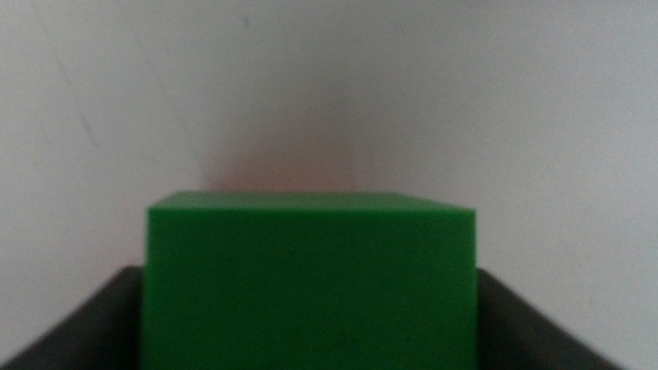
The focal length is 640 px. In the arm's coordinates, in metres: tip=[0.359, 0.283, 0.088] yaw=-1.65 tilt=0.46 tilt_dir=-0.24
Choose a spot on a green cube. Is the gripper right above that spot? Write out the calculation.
Green cube: at (311, 285)
Where the gripper would land: (292, 326)
Gap right in the picture ≈ -0.001 m
Gap up in the picture ≈ 0.010 m
Picture right, in the arm's axes = (cos(yaw), sin(yaw)) = (cos(-1.65), sin(-1.65)) = (-0.079, -0.997)
Picture up, in the arm's axes = (-sin(yaw), cos(yaw)) = (0.997, -0.079)
Move = gap right * picture right + gap up * picture up = -0.001 * (-0.079, -0.997) + 0.010 * (0.997, -0.079) = (0.010, 0.000) m
New position = tip + move = (0.359, 0.283) + (0.010, 0.000) = (0.369, 0.283) m
Distance to move = sqrt(0.010^2 + 0.000^2) = 0.010 m
Lined up (within 0.02 m)? 0.010 < 0.02, so yes
